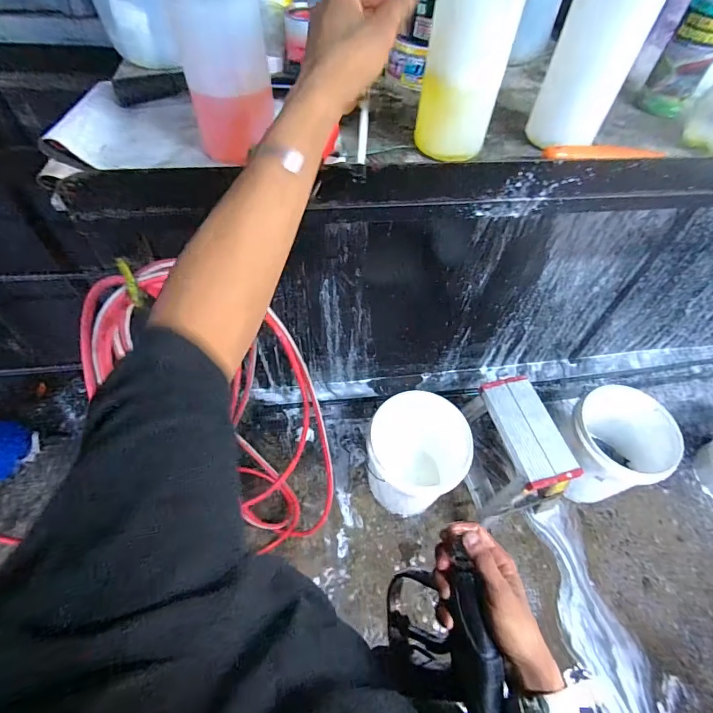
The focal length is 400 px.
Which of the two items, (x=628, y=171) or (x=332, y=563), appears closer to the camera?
(x=628, y=171)

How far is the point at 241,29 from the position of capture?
0.363 meters

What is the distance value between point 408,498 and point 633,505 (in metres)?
0.791

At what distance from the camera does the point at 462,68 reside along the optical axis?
16.59 inches

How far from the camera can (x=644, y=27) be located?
395mm

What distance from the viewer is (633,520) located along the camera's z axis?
1383mm

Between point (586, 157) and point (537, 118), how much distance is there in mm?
102

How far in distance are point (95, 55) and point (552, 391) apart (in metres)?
1.694

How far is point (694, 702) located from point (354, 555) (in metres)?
1.011

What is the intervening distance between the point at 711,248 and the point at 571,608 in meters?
1.206

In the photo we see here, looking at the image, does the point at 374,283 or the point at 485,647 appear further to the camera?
the point at 374,283

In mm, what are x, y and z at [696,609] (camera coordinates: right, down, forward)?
(1050, 777, 1251)

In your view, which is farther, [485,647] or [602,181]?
[602,181]

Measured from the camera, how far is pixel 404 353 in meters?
1.471

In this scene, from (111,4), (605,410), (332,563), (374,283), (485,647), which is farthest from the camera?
(605,410)

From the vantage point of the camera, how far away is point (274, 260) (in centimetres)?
30.0

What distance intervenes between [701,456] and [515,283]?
100.1 centimetres

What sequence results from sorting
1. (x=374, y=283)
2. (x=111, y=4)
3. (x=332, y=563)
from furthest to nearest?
(x=332, y=563) → (x=374, y=283) → (x=111, y=4)

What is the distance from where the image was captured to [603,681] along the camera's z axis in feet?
3.770

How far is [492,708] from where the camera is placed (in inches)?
14.45

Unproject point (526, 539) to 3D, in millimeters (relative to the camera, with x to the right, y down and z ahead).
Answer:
(568, 605, 1353)

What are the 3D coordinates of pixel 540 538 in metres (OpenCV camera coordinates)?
(0.613, 0.602, 1.354)

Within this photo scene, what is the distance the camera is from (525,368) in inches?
64.96
